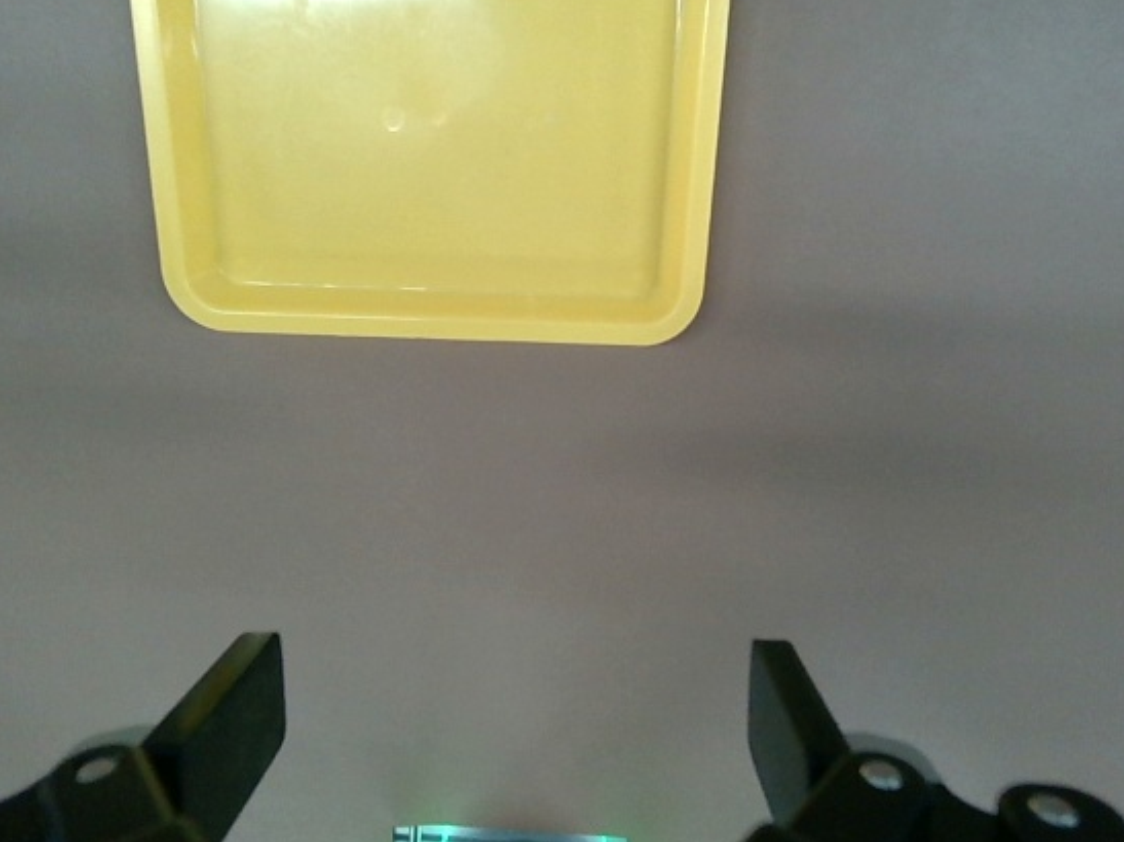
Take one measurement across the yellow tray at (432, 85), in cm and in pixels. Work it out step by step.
Actual span ≈ 33.3 cm
Edges: (143, 92), (718, 110)
Apparent span = √((718 − 143)² + (110 − 92)²) = 575 px
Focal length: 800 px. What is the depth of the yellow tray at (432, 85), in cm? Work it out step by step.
Distance from the camera = focal length × actual span / apparent span = 800 × 33.3 / 575 = 46.3 cm
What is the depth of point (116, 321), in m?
0.523
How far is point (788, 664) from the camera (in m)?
0.134
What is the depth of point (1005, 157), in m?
0.502
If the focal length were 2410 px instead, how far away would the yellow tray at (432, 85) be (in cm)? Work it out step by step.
Distance from the camera = focal length × actual span / apparent span = 2410 × 33.3 / 575 = 139.6 cm
